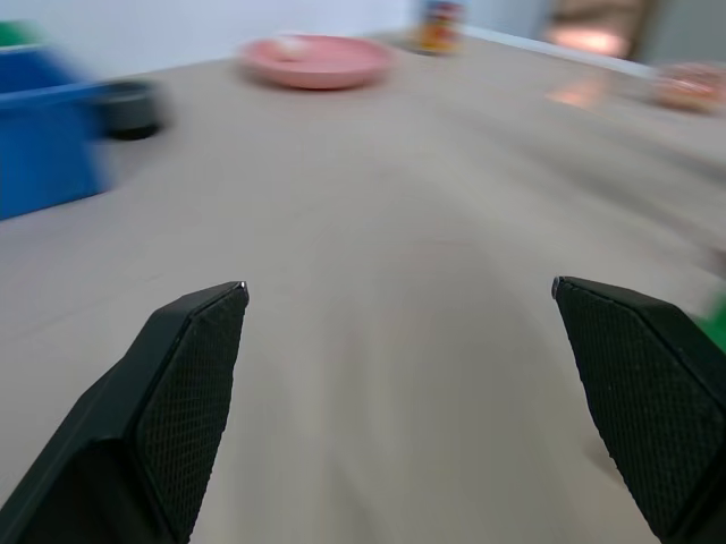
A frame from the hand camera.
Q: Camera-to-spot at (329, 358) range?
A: ~0.21 metres
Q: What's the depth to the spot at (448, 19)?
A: ~0.66 metres
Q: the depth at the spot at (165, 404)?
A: ~0.06 metres
